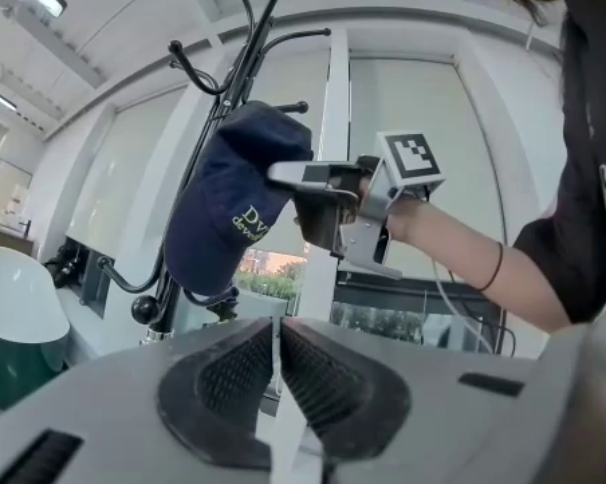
Query: What's the z-distance of the cap at pixel (235, 207) from the camera, in millimeters? Return JSON.
Result: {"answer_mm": 209}
Query: Is the camera more than 180 millimetres away from the spot at (288, 362)? Return JSON.
Result: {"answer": false}
Query: Need depth of the spot at (211, 71) from the camera. I need it in millimeters. Return JSON.
Result: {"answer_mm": 1030}
Query: What's the difference between how far the spot at (327, 74) is and how far the spot at (327, 235) is from the camera, in millimeters? Return JSON.
Result: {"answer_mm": 700}
Query: What's the straight distance from the spot at (327, 235) over to the cap at pixel (235, 207), in millimeters? Return JSON.
Result: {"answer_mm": 123}
Query: What is the distance between the camera and the spot at (453, 125), in millimeters? Return JSON.
Result: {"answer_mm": 855}
Query: Is the gap between the camera and the spot at (145, 77) smaller than 2600 millimetres? Return JSON.
Result: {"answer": true}
Query: What depth would a depth sensor at the camera report for the spot at (246, 209), in millimeters? Return JSON.
Result: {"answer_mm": 215}
